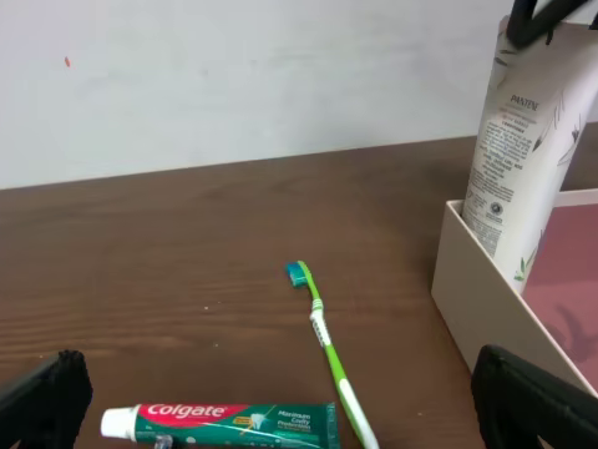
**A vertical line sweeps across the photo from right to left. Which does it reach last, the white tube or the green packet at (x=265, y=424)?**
the green packet

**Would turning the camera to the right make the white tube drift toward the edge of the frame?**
no

